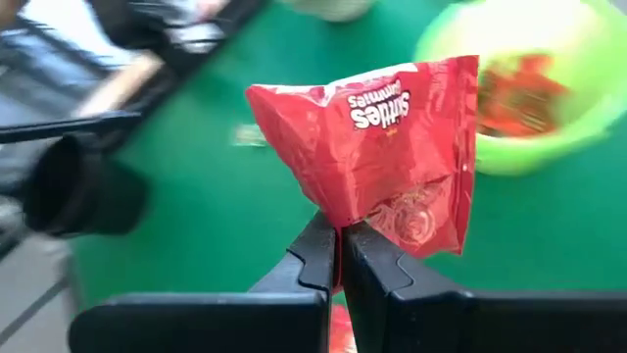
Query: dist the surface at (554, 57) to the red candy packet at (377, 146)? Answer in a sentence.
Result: They're about 290 mm apart.
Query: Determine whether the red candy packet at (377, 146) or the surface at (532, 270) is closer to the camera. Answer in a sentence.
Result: That would be the red candy packet at (377, 146).
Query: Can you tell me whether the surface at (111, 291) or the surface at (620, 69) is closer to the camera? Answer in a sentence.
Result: The surface at (620, 69) is nearer.
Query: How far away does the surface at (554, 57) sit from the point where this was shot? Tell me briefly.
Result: Maybe 284 mm.
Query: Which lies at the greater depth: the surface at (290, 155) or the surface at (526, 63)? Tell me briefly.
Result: The surface at (526, 63), I'd say.
